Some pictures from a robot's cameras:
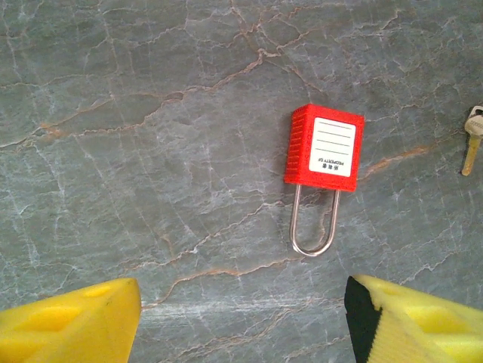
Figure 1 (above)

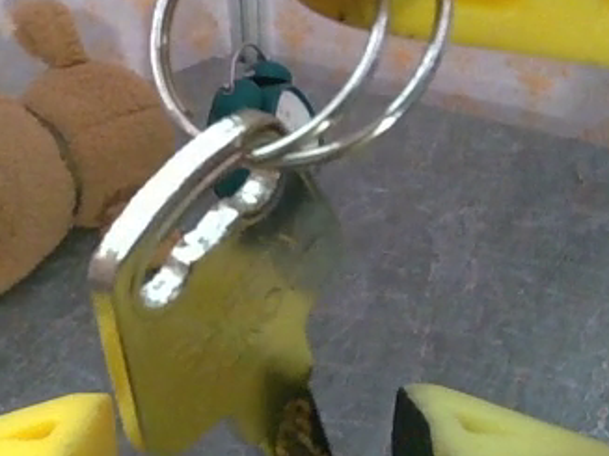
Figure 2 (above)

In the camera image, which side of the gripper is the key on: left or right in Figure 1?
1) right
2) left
1
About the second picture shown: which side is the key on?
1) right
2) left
2
